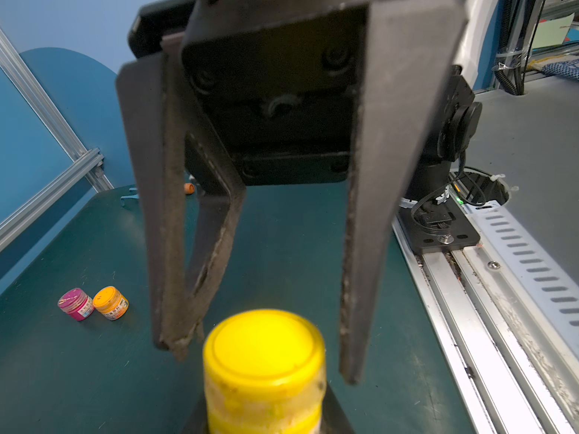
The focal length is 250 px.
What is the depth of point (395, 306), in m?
0.265
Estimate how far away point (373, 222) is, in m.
0.063
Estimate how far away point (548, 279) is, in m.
0.247
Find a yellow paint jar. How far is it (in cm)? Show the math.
Position in the image: (110, 301)
Edge pixels: (99, 291), (122, 315)
Size in pixels = √((122 - 99)² + (315 - 291)²) = 33 px
Real size ≈ 4.3 cm
Depth = focal length · real size / size in pixels = 250 · 4.3 / 33 = 32.6 cm
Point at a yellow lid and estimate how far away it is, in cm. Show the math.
Position in the image: (264, 349)
Edge pixels: (204, 350), (324, 357)
Size in pixels = √((324 - 204)² + (357 - 350)²) = 120 px
Real size ≈ 3.2 cm
Depth = focal length · real size / size in pixels = 250 · 3.2 / 120 = 6.7 cm
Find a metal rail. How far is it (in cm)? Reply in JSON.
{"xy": [8, 226], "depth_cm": 46.9}
